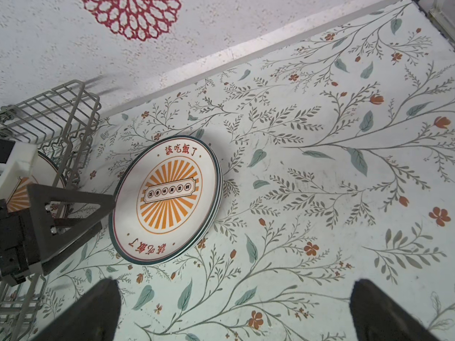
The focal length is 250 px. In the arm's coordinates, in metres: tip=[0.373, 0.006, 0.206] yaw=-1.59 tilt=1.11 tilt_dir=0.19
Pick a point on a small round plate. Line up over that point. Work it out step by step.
Small round plate: at (169, 189)
Spot straight below the gripper: (308, 317)
Offset right in the image ≈ -0.176 m
Offset up in the image ≈ 0.155 m
Image right, in the arm's axes = (cos(yaw), sin(yaw)) = (cos(-1.59), sin(-1.59)) = (-0.019, -1.000)
Image up, in the arm's axes = (-sin(yaw), cos(yaw)) = (1.000, -0.019)
Move = offset right * image right + offset up * image up = -0.176 * (-0.019, -1.000) + 0.155 * (1.000, -0.019) = (0.158, 0.173) m
Target = tip + move = (0.373, 0.006) + (0.158, 0.173) = (0.531, 0.179) m
Length of the move = sqrt(0.158^2 + 0.173^2) = 0.234 m
Lined up to begin with (within 0.02 m)? 0.234 >= 0.02, so no
